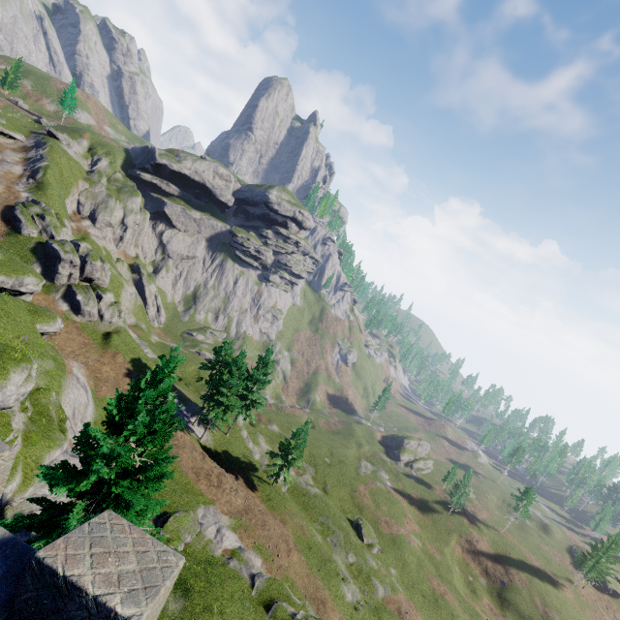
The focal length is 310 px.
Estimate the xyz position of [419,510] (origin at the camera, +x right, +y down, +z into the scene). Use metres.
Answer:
(22.02, 40.07, 62.09)

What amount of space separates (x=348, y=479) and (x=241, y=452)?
2516 centimetres

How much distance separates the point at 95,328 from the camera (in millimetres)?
40625

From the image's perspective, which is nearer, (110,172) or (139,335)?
(139,335)

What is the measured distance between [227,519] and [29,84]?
365 ft

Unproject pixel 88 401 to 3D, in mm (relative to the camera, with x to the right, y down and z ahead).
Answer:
(-21043, 8702, 29469)

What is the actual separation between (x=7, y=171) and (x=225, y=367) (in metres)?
47.2

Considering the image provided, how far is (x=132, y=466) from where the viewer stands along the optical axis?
12500 millimetres

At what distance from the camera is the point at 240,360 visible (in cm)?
3791

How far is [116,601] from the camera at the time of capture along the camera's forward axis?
3.20 metres

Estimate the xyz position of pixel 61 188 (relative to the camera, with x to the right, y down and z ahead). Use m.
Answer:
(-43.03, -21.06, 53.69)

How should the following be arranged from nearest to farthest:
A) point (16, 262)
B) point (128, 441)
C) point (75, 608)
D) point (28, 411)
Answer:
point (75, 608), point (128, 441), point (28, 411), point (16, 262)

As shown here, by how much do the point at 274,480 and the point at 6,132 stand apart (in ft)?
244

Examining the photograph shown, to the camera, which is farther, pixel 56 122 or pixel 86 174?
pixel 56 122

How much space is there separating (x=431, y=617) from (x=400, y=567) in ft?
19.8

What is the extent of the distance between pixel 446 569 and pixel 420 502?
13619 millimetres

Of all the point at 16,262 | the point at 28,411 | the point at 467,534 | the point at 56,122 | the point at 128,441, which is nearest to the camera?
the point at 128,441

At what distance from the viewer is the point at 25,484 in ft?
56.9

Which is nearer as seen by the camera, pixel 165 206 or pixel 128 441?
pixel 128 441

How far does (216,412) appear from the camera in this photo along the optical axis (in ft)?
123

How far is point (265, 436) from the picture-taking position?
187 feet

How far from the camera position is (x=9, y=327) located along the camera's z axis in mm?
22922

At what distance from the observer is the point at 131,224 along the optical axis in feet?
218
